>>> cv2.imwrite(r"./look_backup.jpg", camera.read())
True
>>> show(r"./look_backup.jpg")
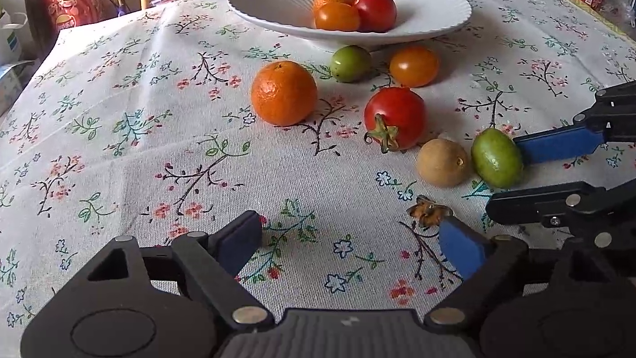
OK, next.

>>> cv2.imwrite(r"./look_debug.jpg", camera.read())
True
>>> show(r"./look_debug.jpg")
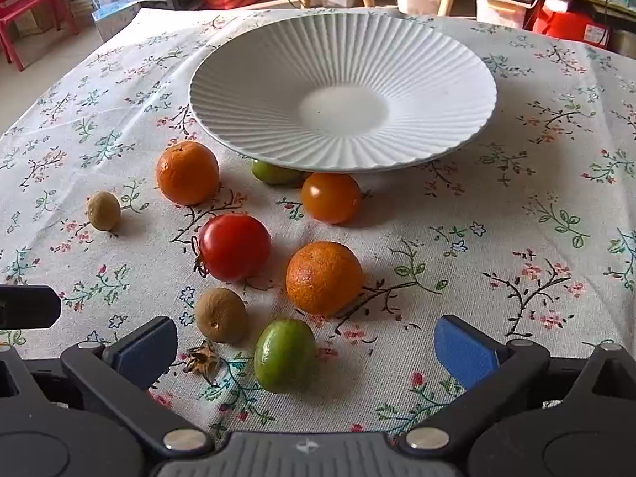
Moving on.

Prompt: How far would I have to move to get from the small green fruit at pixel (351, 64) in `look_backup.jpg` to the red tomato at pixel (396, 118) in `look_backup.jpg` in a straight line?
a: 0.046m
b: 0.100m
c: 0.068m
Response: c

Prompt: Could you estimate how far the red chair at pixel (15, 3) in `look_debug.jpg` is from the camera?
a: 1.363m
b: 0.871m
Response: a

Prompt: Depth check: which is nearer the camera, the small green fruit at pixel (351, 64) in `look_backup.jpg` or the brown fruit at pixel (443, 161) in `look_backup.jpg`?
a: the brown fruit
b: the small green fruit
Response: a

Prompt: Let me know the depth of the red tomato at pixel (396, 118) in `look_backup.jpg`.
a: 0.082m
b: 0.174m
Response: b

